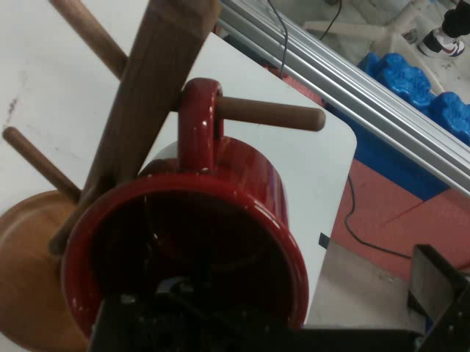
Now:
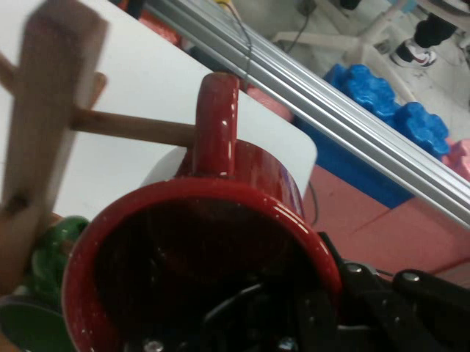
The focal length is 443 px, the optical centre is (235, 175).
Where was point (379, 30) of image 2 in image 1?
[407, 19]
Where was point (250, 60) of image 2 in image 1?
[286, 49]
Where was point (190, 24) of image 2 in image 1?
[226, 13]
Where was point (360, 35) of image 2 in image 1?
[388, 24]
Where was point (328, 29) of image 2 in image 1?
[355, 19]
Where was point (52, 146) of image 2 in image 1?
[151, 128]
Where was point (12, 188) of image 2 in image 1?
[101, 171]
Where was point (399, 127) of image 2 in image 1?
[435, 117]
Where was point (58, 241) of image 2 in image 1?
hidden
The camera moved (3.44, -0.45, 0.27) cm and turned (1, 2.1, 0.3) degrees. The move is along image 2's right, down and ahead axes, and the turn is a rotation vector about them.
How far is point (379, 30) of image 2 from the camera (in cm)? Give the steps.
Same point in image 1: (407, 19)
Lens distortion: small
Corrected for the turn = (407, 19) rotated by (-1, -2.1, -0.3) degrees = (387, 29)
Disparity in x = 387 − 379 = 8 px, too small to triangulate
Estimated depth ≈ 163.0 cm
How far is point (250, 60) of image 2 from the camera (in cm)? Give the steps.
Same point in image 1: (286, 49)
Lens distortion: small
Corrected for the turn = (286, 49) rotated by (-1, -2.1, -0.3) degrees = (269, 58)
Disparity in x = 269 − 250 = 19 px
Pixels from centre = 269 − 235 = 34 px
Depth = (focal length × move right − pixels from centre × move ahead) / disparity = (443 × 3.44 − 34 × 0.27) / 19 = (1523.92 − 9.18) / 19 = 1514.74 / 19 = 79.7 cm
